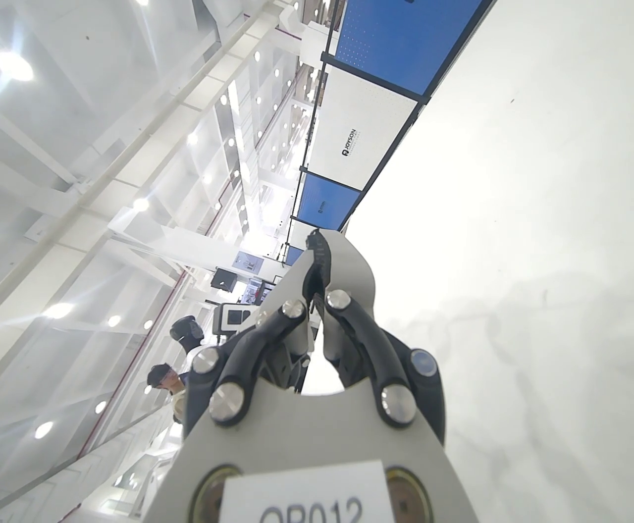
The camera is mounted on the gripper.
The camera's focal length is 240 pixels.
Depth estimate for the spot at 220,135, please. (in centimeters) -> about 520.7 centimeters
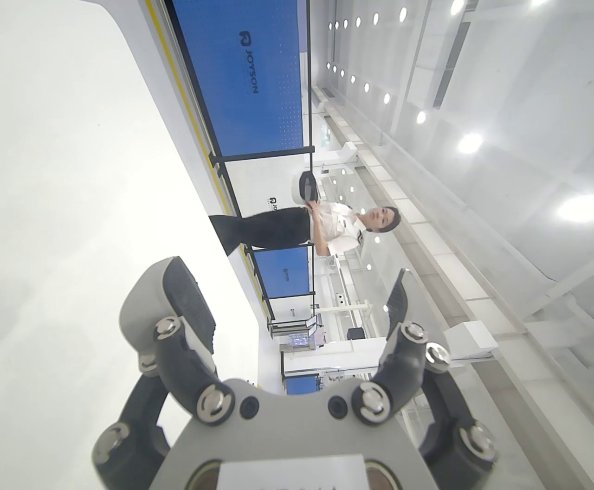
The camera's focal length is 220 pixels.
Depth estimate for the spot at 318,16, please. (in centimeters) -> about 538.1 centimeters
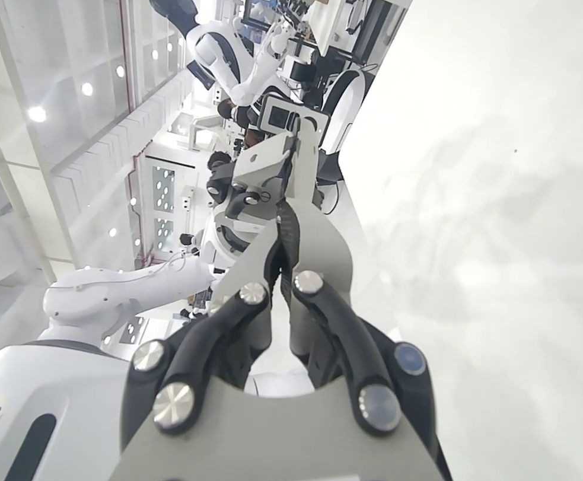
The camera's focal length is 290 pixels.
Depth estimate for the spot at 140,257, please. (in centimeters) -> about 597.1 centimeters
